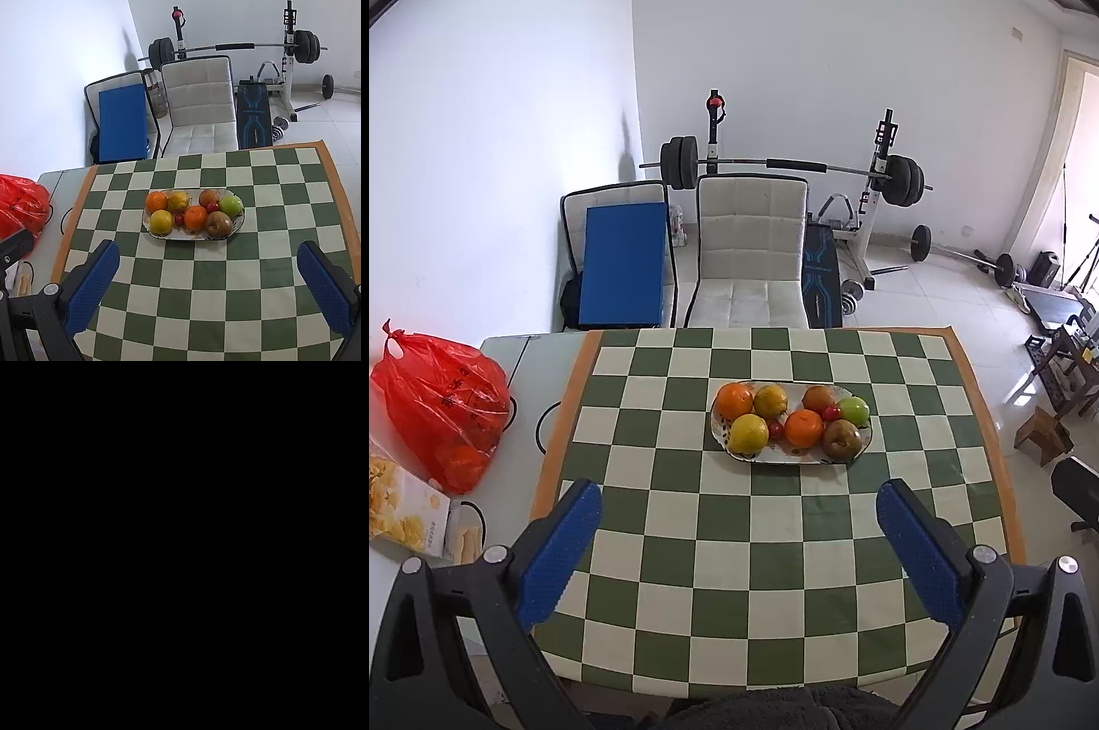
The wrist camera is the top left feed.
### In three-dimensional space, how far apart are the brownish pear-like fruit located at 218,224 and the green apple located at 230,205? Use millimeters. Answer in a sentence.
The actual distance between the brownish pear-like fruit located at 218,224 and the green apple located at 230,205 is close to 67 mm.

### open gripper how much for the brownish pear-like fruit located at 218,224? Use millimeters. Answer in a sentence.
For the brownish pear-like fruit located at 218,224, the width is 64 mm.

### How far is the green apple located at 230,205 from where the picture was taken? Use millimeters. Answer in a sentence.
The green apple located at 230,205 lies at roughly 543 mm from the camera.

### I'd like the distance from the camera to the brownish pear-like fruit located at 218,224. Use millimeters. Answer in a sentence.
The brownish pear-like fruit located at 218,224 is at a depth of 496 mm.

